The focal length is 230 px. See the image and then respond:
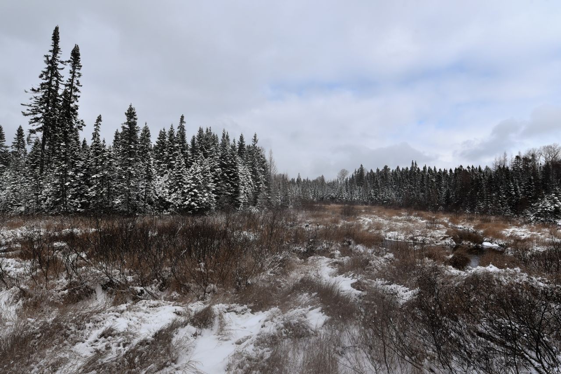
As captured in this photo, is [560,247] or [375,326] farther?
[560,247]

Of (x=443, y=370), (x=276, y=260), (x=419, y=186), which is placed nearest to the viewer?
(x=443, y=370)

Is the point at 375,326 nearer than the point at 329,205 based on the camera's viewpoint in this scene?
Yes

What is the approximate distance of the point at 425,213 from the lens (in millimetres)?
35281

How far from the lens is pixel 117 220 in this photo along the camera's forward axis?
1039 cm

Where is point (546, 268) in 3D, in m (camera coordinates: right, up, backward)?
(8.09, -2.48, -6.98)

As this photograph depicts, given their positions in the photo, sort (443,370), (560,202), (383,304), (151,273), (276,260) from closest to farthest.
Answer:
(443,370) < (383,304) < (151,273) < (276,260) < (560,202)

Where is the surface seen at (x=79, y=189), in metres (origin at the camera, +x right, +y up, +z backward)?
(-18.97, -0.25, -21.66)

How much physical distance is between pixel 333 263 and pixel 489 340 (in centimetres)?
652

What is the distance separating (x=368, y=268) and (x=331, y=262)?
1.61 m

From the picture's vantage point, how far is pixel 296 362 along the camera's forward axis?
345 centimetres

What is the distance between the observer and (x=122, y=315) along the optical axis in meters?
4.40

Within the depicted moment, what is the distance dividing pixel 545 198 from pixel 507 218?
4.06m

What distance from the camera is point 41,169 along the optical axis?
23.2m

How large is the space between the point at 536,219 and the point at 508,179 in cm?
2570

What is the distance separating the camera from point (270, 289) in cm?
629

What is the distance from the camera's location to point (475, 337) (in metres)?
3.35

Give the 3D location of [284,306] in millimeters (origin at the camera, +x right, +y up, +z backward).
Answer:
(87, -2795, -5340)

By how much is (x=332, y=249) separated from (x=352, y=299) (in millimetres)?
6482

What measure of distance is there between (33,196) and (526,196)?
224ft

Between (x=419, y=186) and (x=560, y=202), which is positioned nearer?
(x=560, y=202)

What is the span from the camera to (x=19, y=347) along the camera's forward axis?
11.1ft

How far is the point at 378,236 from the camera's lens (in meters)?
16.0
